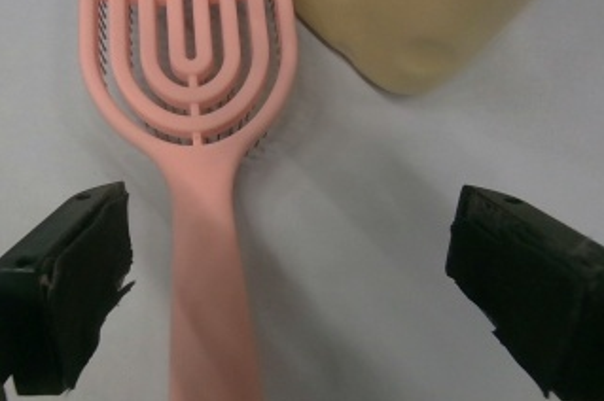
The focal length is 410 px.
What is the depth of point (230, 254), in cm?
13.0
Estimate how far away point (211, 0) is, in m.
0.14
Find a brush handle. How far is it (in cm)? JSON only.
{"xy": [216, 384], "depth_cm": 11.6}
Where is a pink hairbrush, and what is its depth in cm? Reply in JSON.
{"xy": [190, 48], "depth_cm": 14.4}
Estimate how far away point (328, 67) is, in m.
0.17
